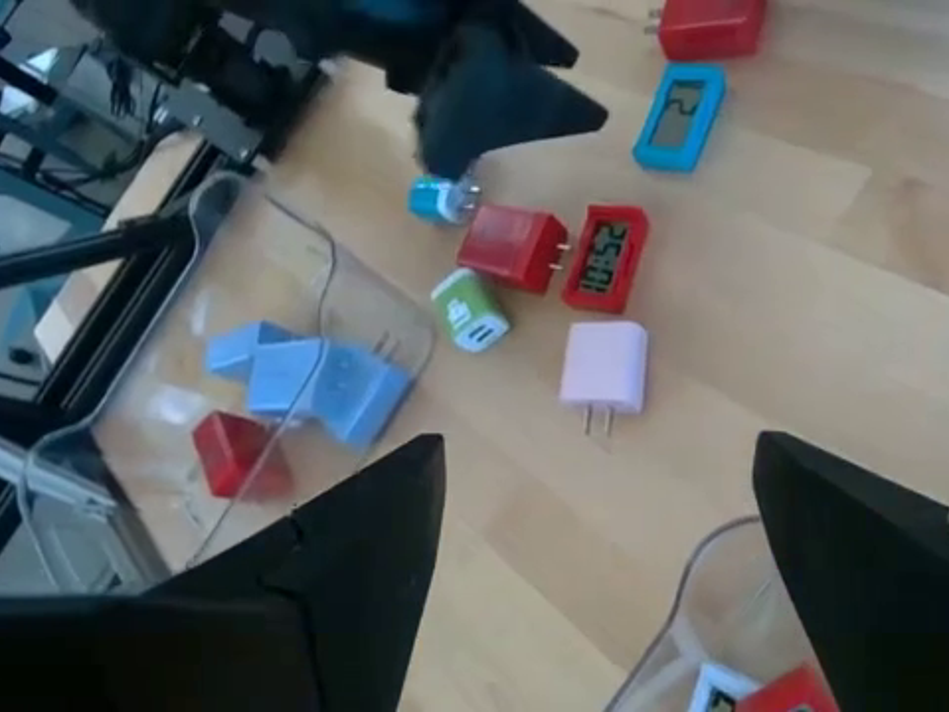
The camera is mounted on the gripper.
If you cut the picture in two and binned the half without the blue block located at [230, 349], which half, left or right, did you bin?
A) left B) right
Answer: B
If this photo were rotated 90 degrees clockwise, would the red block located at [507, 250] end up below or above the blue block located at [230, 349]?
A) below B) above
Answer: A
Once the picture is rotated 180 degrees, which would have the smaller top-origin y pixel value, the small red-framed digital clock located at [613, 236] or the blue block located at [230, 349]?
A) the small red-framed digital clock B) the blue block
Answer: B
